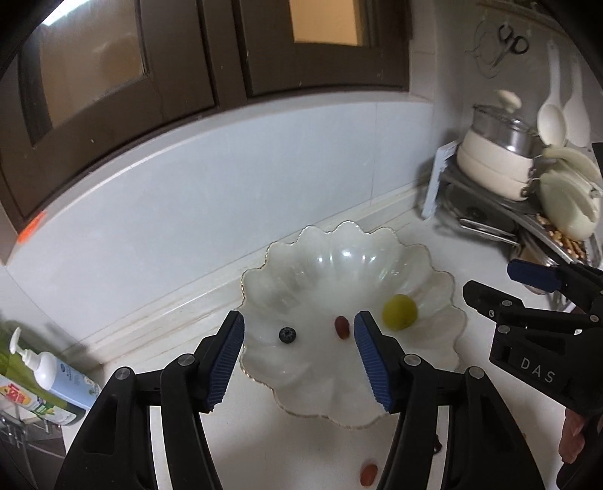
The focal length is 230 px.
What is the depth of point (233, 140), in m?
0.224
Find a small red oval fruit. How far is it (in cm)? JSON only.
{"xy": [342, 325], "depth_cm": 28.6}
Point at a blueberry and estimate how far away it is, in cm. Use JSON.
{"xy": [287, 334], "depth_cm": 28.7}
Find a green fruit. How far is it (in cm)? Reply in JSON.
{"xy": [400, 312], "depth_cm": 26.2}
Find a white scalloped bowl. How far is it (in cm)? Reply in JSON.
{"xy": [346, 271], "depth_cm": 35.5}
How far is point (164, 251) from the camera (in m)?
0.256
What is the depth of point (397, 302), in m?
0.268
